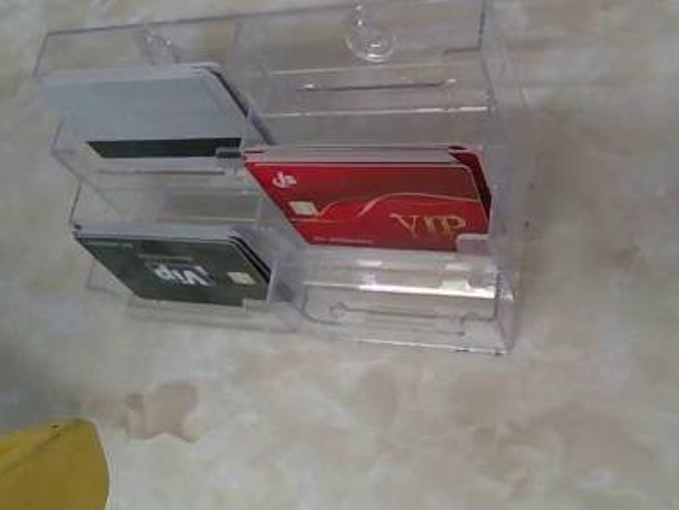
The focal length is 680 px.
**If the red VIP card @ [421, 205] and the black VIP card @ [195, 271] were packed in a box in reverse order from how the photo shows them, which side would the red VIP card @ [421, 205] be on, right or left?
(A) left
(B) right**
A

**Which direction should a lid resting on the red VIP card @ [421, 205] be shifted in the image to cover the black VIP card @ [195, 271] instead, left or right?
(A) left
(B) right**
A

